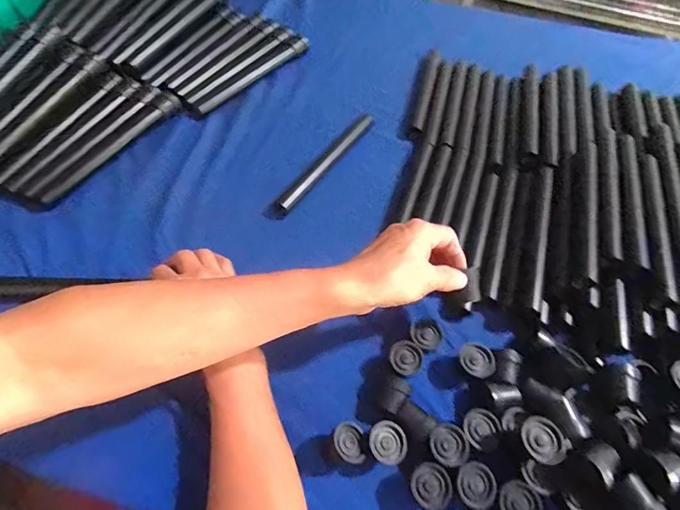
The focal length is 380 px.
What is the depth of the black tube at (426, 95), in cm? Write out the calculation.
Endpoints: (435, 50), (412, 131)
Real size ≈ 14.1 cm
Size in the image = √((435 − 412)² + (131 − 50)²) = 84 px
Distance = focal length × real size ÷ size in the image = 380 × 14.1 ÷ 84 = 63.8 cm
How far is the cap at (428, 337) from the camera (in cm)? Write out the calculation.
Endpoints: (409, 335), (443, 335)
Real size ≈ 3.8 cm
Size in the image = 443 − 409 = 34 px
Distance = focal length × real size ÷ size in the image = 380 × 3.8 ÷ 34 = 42.5 cm
